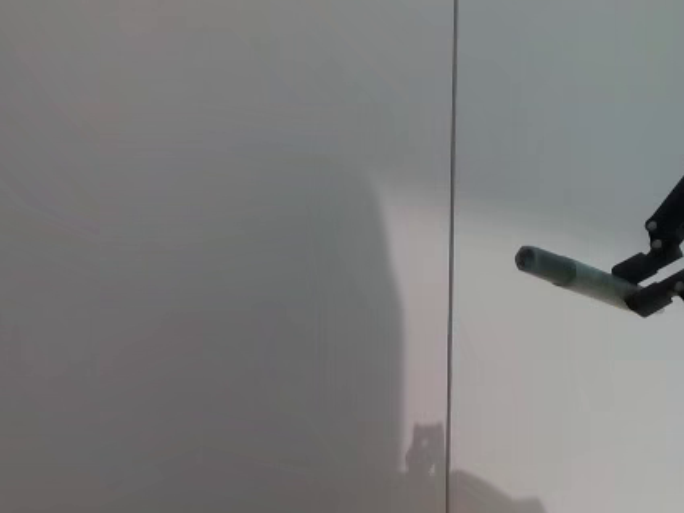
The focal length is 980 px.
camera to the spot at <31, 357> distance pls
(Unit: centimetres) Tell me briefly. 46.3 cm or so.
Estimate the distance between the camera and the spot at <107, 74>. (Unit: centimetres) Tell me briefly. 50.4 cm.
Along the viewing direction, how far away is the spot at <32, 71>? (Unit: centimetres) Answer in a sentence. It's roughly 48.0 cm from the lens.
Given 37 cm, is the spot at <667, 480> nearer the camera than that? nope
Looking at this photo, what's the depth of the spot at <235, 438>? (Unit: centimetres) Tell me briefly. 52.6 cm.
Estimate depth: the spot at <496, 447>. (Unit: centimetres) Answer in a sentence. It's 65.6 cm away.
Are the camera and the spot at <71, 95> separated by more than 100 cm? nope
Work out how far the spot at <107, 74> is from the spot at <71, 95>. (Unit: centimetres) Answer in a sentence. It's about 2.3 cm.
